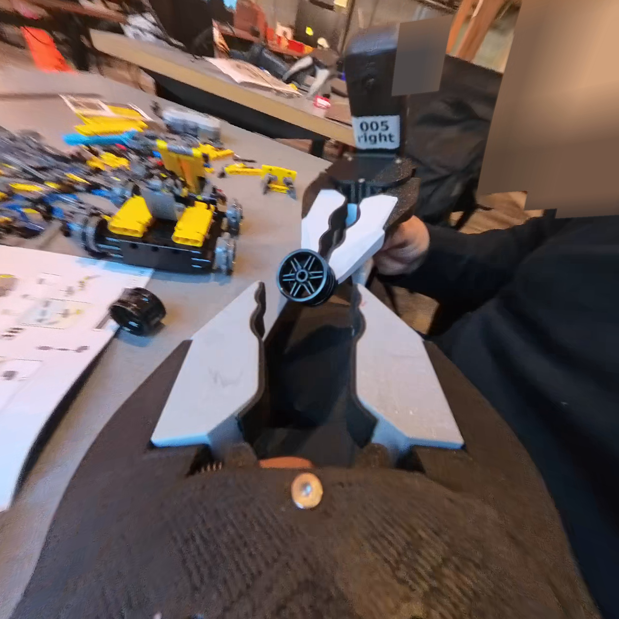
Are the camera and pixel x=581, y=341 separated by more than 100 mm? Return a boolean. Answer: true
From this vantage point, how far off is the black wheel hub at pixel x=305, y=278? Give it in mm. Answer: 149 mm
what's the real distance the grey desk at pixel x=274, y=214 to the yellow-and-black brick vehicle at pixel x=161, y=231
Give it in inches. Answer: 7 in
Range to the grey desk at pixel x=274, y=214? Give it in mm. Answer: 385 mm
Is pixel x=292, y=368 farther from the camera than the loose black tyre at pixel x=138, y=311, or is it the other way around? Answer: pixel x=292, y=368
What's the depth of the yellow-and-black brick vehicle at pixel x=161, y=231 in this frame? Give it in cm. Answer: 24 cm
